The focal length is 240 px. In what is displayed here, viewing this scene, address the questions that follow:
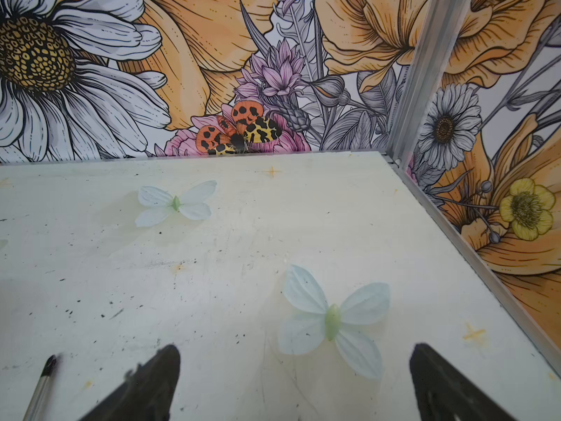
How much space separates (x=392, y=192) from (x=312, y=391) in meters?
0.264

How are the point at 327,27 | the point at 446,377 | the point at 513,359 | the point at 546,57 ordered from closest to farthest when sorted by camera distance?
the point at 446,377 → the point at 513,359 → the point at 546,57 → the point at 327,27

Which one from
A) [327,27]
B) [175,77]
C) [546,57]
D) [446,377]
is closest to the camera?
[446,377]

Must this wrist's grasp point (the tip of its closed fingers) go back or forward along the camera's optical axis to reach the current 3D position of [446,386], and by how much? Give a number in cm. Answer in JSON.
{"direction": "back", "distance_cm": 2.6}

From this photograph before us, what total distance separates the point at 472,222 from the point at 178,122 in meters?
0.488

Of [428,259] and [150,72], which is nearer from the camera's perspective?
[428,259]

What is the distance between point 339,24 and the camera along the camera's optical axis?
0.352 metres

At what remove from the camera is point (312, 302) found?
0.215 metres

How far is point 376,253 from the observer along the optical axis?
255mm

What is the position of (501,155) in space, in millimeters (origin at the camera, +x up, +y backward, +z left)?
(65, -279, -279)

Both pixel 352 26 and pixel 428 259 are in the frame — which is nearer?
pixel 428 259

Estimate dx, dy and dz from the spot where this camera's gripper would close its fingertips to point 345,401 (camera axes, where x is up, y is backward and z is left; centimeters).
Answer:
(-7.4, -6.8, -4.1)

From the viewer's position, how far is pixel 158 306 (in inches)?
8.56

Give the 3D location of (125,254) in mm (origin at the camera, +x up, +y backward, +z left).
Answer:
(-44, -262, 163)

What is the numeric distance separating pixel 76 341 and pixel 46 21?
377 mm

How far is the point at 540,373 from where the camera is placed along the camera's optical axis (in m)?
0.169

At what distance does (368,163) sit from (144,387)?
1.253 ft

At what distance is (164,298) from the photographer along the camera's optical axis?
22.3cm

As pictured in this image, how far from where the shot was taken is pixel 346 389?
0.165 meters

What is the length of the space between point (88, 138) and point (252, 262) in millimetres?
382

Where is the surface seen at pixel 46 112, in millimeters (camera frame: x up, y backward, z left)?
(143, -398, 361)

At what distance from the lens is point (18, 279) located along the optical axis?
24.3 cm

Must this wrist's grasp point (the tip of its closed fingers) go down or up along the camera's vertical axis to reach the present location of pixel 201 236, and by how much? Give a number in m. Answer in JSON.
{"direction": "up", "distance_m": 0.025}

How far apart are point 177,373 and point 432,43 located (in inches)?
19.33

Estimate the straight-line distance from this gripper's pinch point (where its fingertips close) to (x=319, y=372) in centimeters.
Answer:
10.6

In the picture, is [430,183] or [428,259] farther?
[430,183]

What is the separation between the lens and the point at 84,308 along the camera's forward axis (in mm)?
219
